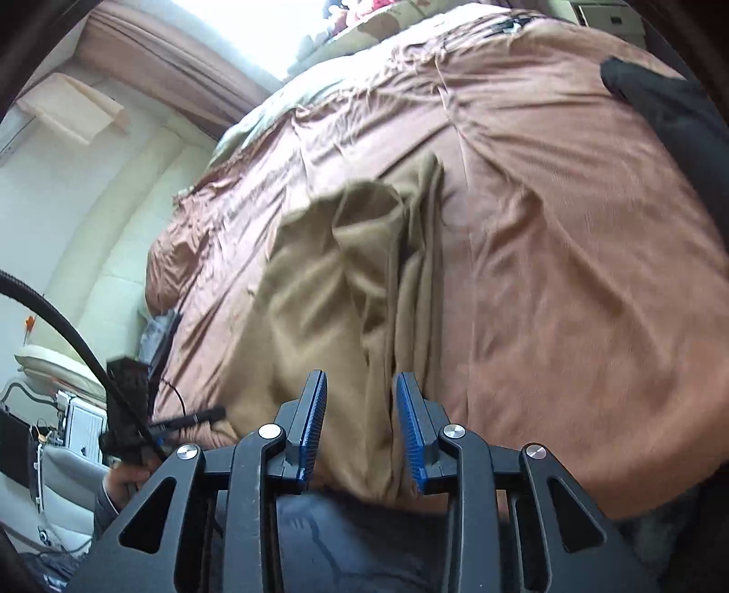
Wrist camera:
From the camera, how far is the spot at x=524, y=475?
~6.1 cm
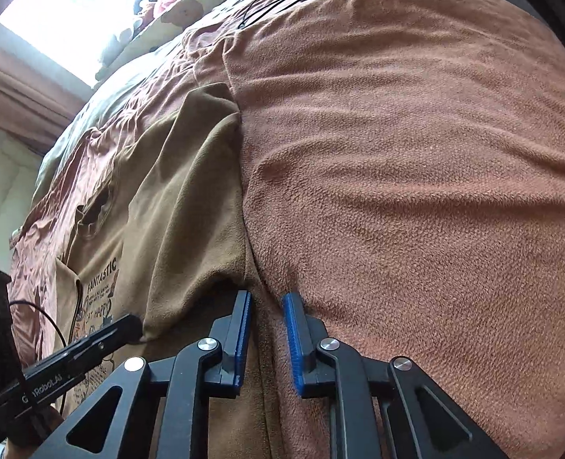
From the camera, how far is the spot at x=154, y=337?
~14.6 cm
